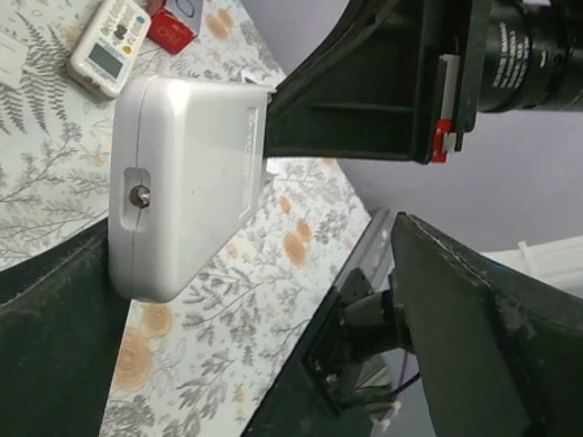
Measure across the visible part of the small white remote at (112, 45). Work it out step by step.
True size: about 4.9 cm
Edges: (85, 30), (135, 58)
Apparent size = sqrt((135 - 85)^2 + (58 - 30)^2) = 57 px
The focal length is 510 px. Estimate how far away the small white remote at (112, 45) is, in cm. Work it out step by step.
Depth = focal length * true size / apparent size = 510 * 4.9 / 57 = 43.8 cm
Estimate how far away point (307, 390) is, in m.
0.485
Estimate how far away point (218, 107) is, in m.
0.137
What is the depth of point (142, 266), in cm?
11.3
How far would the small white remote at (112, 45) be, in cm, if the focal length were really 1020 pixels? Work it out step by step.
Depth = focal length * true size / apparent size = 1020 * 4.9 / 57 = 87.7 cm
